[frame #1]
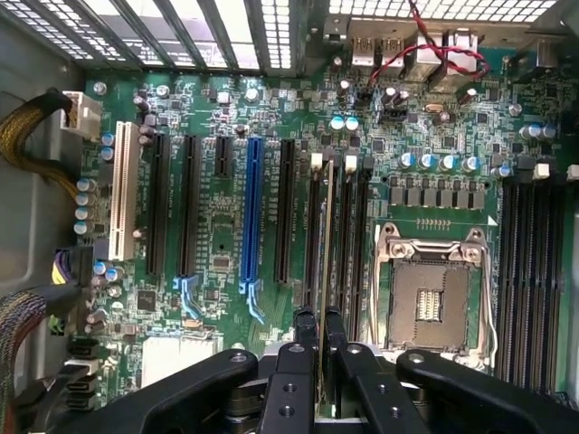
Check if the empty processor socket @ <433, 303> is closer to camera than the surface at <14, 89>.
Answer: no
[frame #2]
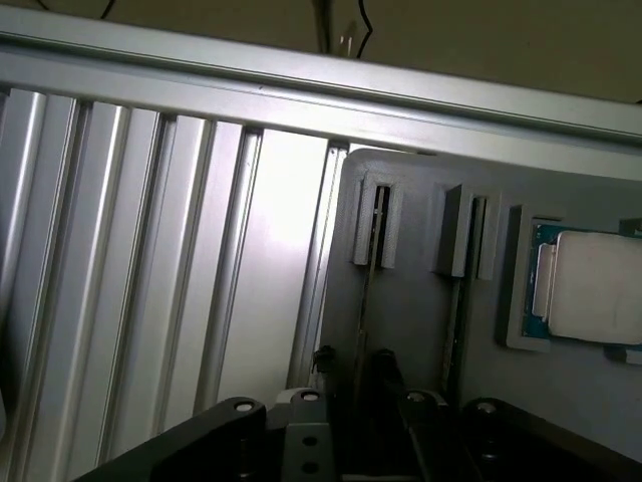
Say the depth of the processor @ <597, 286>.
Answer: 15.2 cm
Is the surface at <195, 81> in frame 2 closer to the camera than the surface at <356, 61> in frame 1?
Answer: yes
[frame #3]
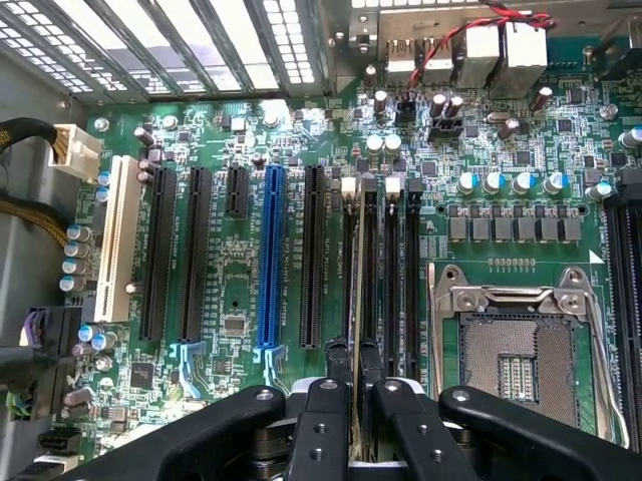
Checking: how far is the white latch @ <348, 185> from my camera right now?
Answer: 18.3 cm
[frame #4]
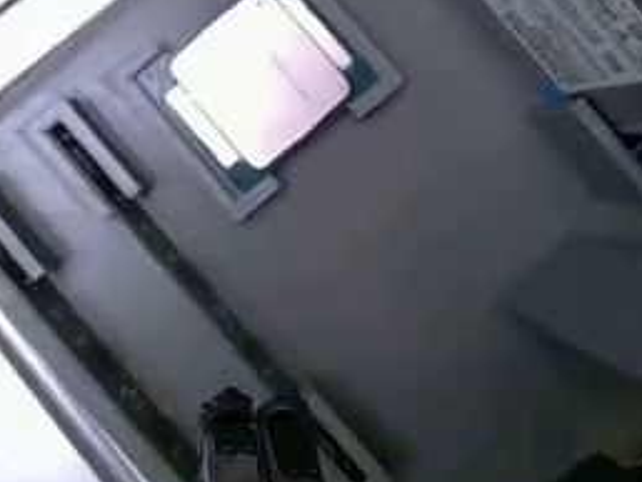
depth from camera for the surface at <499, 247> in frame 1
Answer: 22.7 cm
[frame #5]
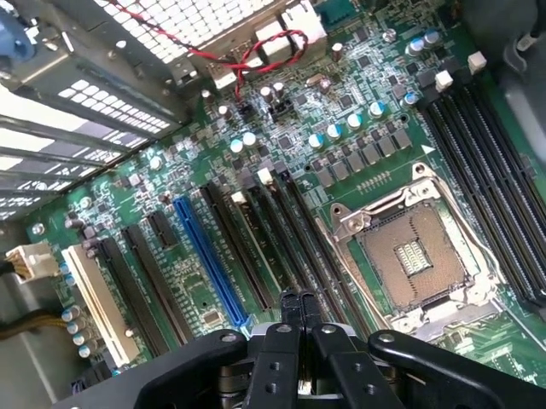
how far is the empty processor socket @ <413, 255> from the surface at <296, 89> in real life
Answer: 12.8 cm
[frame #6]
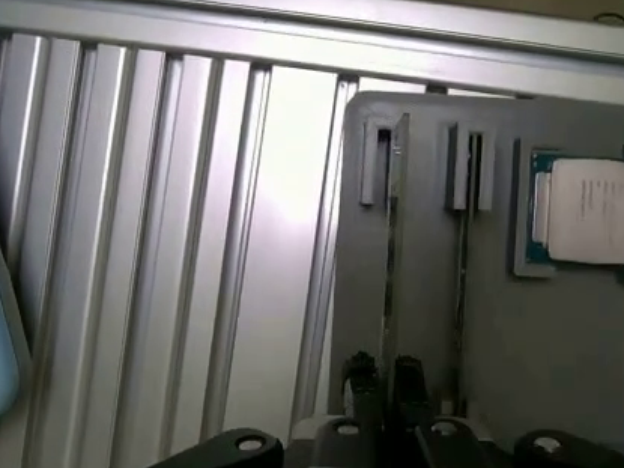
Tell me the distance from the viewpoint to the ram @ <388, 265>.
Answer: 25.2 cm
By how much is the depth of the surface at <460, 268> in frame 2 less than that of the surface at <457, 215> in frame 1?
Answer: 8.3 cm
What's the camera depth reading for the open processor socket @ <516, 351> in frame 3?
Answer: 17.9 cm
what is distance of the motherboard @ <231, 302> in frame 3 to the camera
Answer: 20.1 cm
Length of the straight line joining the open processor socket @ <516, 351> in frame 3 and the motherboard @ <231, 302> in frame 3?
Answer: 13.8 cm
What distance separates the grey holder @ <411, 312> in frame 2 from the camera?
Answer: 16.7 cm
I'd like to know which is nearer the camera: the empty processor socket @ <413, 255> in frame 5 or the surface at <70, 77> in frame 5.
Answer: the surface at <70, 77> in frame 5
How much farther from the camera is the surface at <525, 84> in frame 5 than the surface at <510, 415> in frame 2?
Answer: 8.9 cm
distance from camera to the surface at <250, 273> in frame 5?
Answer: 21.1 cm
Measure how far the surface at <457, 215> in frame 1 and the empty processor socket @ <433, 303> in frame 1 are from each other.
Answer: 5.8 cm
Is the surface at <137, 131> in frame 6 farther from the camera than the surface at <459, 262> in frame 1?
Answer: yes
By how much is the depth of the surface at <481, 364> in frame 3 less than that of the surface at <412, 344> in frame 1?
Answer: 4.5 cm
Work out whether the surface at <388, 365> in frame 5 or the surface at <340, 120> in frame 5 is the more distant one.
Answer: the surface at <340, 120> in frame 5
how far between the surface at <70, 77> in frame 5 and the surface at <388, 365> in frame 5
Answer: 14.8 cm
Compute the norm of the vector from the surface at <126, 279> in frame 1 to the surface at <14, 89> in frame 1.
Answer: 12.3 cm
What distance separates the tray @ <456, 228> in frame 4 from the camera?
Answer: 30.5 cm
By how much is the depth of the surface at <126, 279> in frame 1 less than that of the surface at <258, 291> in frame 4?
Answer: 6.9 cm
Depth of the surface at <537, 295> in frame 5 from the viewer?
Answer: 19.7 cm
